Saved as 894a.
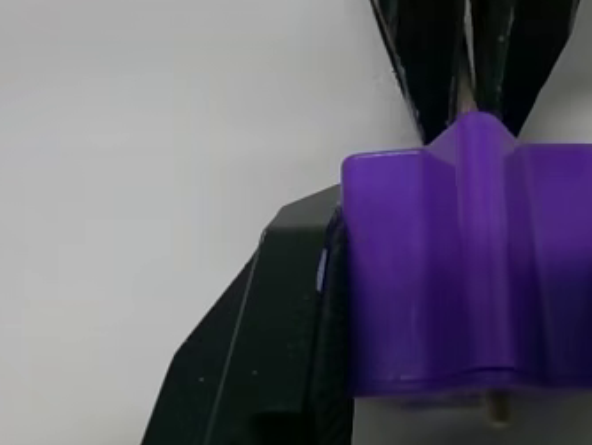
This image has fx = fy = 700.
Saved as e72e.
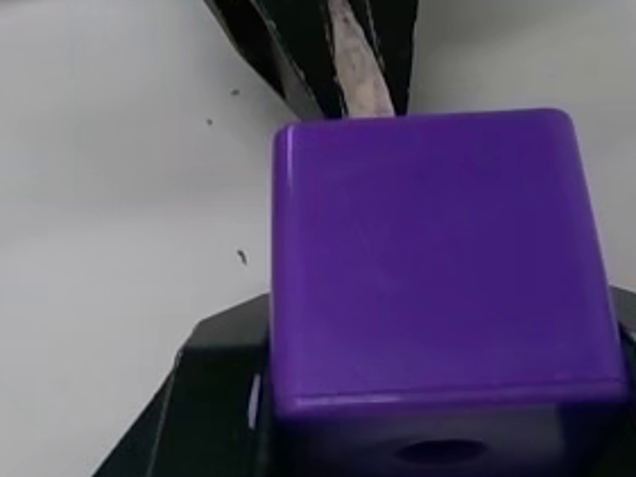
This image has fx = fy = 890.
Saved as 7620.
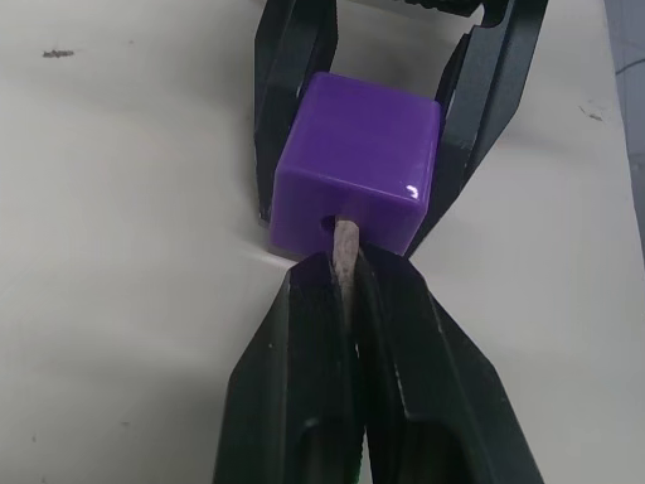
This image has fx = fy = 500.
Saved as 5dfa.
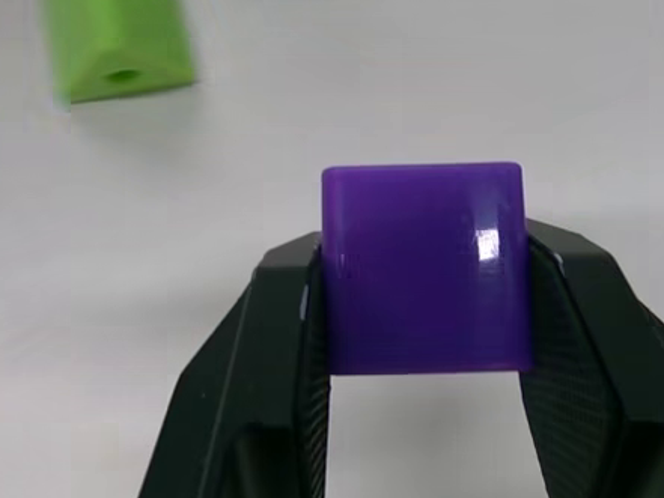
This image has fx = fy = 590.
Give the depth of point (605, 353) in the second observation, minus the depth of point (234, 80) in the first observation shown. -1.9 inches.
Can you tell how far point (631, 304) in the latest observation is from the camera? About 2.7 inches.
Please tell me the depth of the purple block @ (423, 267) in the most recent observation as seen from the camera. About 3.3 inches.
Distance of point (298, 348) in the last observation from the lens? About 2.6 inches.
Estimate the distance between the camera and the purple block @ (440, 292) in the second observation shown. About 2.9 inches.
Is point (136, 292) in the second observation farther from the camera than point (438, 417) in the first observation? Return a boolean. True
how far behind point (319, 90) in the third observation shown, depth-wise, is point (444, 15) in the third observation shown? About 2.1 inches.
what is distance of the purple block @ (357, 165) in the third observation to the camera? About 3.6 inches.
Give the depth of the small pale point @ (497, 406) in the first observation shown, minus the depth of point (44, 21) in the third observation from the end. -2.5 inches.
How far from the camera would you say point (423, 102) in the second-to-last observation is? About 3.9 inches.
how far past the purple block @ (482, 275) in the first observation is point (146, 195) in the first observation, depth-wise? About 1.6 inches.
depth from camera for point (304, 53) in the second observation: About 3.8 inches.
